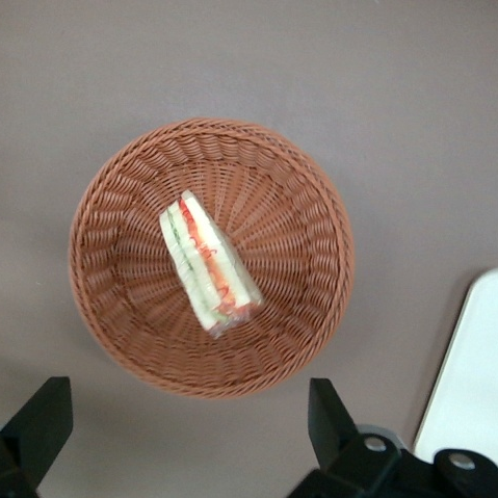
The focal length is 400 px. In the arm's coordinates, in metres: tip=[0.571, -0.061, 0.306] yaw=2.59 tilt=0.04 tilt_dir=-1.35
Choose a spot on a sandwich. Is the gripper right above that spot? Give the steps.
Sandwich: pixel (208, 265)
Spot straight below the gripper: (213, 284)
Gap right in the picture ≈ -0.005 m
Gap up in the picture ≈ 0.014 m
Picture right, in the arm's axes = (cos(yaw), sin(yaw)) = (cos(2.59), sin(2.59)) = (-0.852, 0.524)
Picture up, in the arm's axes = (-sin(yaw), cos(yaw)) = (-0.524, -0.852)
Move = gap right × picture right + gap up × picture up = -0.005 × (-0.852, 0.524) + 0.014 × (-0.524, -0.852) = (-0.003, -0.015) m
New position = tip + move = (0.571, -0.061) + (-0.003, -0.015) = (0.568, -0.076) m
Length of the move = √((-0.003)² + (-0.015)²) = 0.015 m
Lined up (within 0.02 m)? 0.015 < 0.02, so yes
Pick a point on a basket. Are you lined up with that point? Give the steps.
Basket: pixel (304, 218)
Spot straight below the gripper: (213, 284)
Gap right in the picture ≈ 0.095 m
Gap up in the picture ≈ 0.051 m
Picture right, in the arm's axes = (cos(yaw), sin(yaw)) = (cos(2.59), sin(2.59)) = (-0.852, 0.524)
Picture up, in the arm's axes = (-sin(yaw), cos(yaw)) = (-0.524, -0.852)
Move = gap right × picture right + gap up × picture up = 0.095 × (-0.852, 0.524) + 0.051 × (-0.524, -0.852) = (-0.108, 0.006) m
New position = tip + move = (0.571, -0.061) + (-0.108, 0.006) = (0.463, -0.055) m
Length of the move = √((-0.108)² + 0.006²) = 0.108 m
Lined up (within 0.02 m)? 0.108 ≥ 0.02, so no
